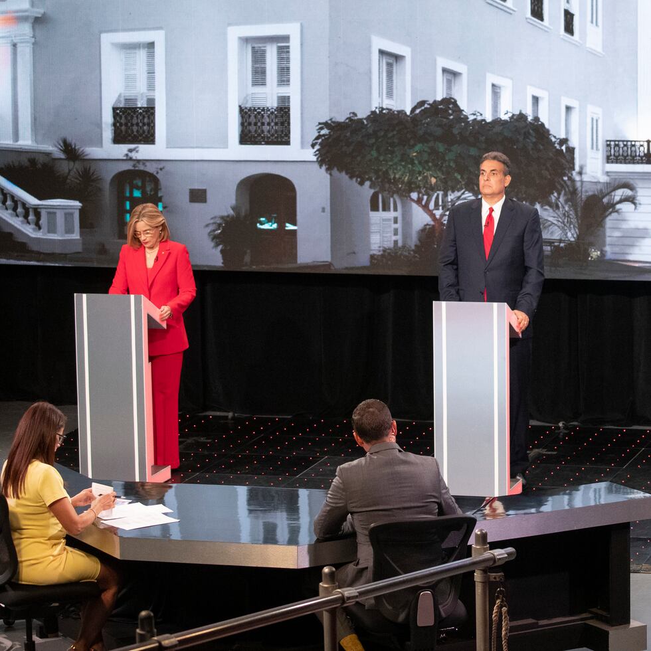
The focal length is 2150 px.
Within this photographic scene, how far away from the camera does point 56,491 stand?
7007mm

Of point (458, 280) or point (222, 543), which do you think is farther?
point (458, 280)

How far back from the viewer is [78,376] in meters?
10.2

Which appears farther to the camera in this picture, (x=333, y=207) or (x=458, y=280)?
(x=333, y=207)

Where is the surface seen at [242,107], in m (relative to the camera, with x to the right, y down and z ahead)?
(-0.57, -1.49, 14.74)

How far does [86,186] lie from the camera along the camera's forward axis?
15.5 m

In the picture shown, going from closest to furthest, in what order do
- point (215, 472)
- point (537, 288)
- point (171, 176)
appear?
point (537, 288) → point (215, 472) → point (171, 176)

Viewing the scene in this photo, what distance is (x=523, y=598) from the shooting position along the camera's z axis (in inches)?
307

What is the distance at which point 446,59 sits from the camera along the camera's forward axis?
13758 millimetres

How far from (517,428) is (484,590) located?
3669mm

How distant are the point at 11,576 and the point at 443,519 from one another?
1.52 metres

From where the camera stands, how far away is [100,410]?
401 inches

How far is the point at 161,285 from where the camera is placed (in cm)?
1103

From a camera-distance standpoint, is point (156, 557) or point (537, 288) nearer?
point (156, 557)

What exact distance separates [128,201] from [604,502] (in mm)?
8088

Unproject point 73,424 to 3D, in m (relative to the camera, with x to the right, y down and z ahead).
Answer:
(-1.82, 0.72, 15.53)

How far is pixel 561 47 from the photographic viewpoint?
13.5m

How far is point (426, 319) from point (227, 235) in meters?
1.52

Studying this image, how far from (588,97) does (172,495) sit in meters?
5.86

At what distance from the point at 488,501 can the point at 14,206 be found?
342 inches

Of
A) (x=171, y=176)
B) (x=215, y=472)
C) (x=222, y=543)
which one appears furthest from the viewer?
(x=171, y=176)

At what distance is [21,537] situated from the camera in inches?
277

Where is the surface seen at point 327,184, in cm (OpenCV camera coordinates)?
(2, -95, 1439)
